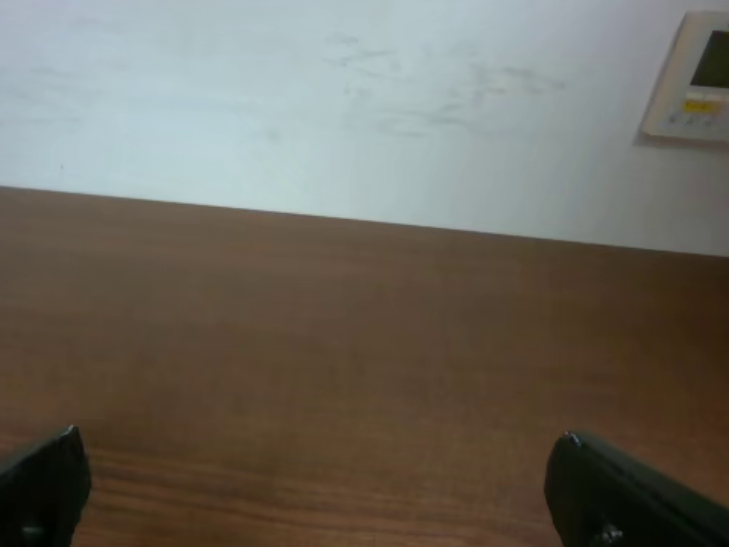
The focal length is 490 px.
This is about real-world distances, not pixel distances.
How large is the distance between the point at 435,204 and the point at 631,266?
0.237 metres

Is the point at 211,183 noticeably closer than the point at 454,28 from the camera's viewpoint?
No

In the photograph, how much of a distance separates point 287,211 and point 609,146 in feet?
1.268

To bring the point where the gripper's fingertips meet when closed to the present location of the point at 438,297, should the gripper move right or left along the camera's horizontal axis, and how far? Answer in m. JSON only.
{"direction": "right", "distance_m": 0.080}

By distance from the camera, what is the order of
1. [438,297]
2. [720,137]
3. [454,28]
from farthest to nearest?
[720,137], [454,28], [438,297]

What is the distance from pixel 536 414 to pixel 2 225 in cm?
56.3

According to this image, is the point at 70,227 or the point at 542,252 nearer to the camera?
the point at 70,227

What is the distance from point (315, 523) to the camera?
0.867 ft

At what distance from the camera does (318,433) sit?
318 mm

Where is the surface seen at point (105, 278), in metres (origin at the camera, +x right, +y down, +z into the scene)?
(-0.243, 0.005, 0.441)

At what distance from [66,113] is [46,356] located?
34.9cm

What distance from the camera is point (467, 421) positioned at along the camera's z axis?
0.347m

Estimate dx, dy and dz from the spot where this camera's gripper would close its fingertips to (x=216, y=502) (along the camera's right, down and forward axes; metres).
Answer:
(-0.073, 0.092, 0.171)

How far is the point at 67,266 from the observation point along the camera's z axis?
1.478ft

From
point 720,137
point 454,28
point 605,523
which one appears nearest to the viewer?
point 605,523

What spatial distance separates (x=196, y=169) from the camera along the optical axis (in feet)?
1.943

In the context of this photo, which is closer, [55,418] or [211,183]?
[55,418]

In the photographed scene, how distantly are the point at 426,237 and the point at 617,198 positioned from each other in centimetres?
23.6

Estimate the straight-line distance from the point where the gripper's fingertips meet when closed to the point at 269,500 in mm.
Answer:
205

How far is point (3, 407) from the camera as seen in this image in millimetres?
296

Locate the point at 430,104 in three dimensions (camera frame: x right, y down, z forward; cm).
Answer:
(7.3, -19.2, 56.5)

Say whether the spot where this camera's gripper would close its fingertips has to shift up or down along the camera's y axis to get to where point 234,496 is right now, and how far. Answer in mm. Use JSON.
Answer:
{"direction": "down", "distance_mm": 91}

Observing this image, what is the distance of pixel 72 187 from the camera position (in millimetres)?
596

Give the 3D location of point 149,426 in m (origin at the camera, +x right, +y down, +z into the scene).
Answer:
(-0.138, 0.098, 0.304)

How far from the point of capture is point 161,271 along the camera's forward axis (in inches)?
18.38

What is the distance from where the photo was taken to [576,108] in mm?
571

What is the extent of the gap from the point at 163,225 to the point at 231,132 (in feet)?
0.447
